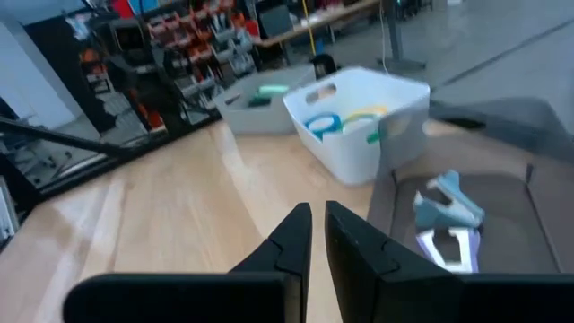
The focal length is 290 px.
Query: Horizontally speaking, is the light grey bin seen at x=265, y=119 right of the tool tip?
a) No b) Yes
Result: a)
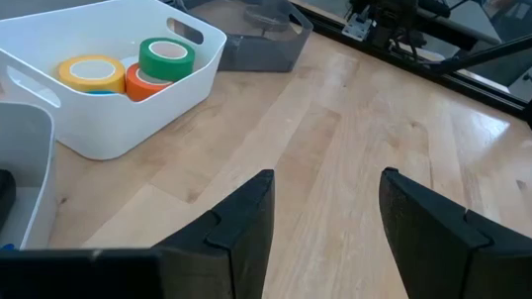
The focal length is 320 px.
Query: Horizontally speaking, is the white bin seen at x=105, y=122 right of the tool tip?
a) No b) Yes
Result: a)
